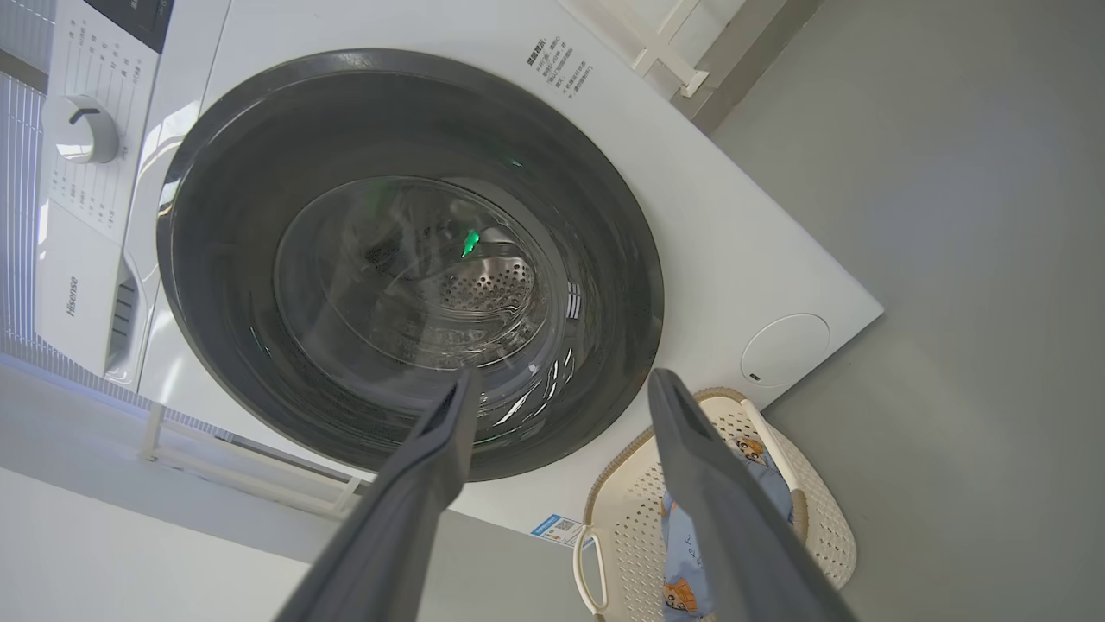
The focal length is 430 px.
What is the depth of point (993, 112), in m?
0.489
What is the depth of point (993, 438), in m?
0.359
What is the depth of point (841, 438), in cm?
47.1
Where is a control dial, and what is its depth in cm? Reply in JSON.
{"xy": [82, 130], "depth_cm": 33.1}
